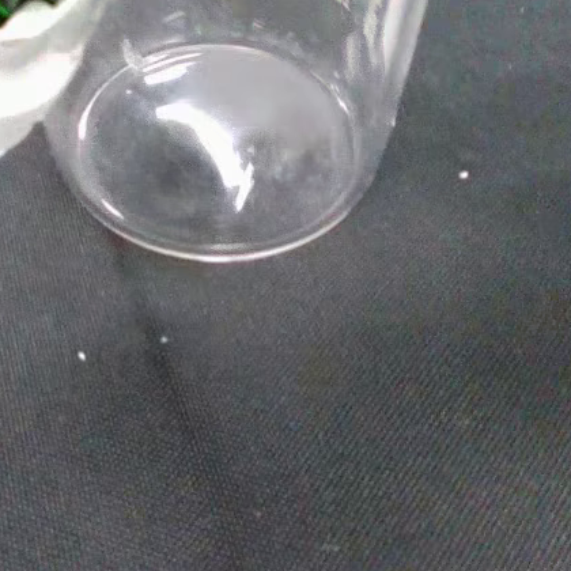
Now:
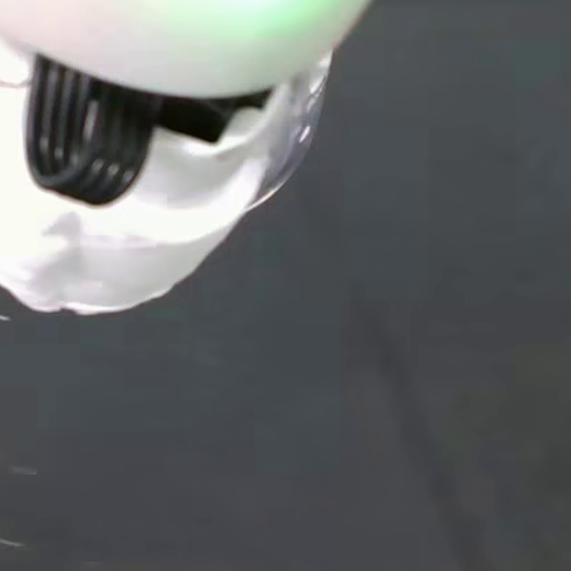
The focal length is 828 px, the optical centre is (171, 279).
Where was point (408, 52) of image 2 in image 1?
out of view
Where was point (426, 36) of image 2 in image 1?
out of view
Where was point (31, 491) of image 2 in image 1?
out of view
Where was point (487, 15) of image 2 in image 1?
out of view
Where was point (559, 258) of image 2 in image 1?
out of view
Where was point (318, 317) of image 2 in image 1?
out of view
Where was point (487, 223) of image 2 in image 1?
out of view
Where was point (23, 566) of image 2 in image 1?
out of view
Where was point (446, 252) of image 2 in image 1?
out of view
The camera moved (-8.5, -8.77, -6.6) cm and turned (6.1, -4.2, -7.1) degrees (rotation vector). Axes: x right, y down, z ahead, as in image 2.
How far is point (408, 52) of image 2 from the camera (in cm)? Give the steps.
Same point in image 1: out of view, so can't triangulate
Depth ≈ 42.2 cm
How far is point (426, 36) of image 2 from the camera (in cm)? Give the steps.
Same point in image 1: out of view, so can't triangulate
Depth ≈ 43.2 cm
